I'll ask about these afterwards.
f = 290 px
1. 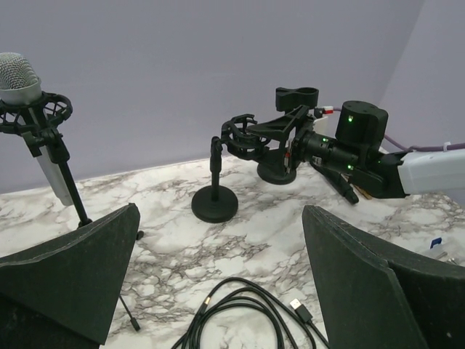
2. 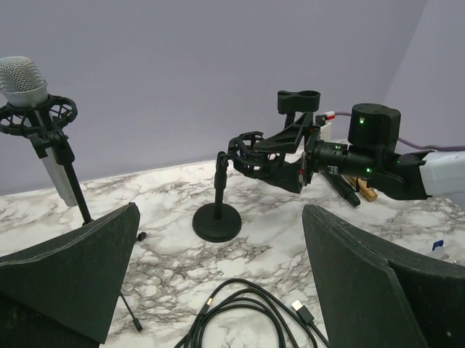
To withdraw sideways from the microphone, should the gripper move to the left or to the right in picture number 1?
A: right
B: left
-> A
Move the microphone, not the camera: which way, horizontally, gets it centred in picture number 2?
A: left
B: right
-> B
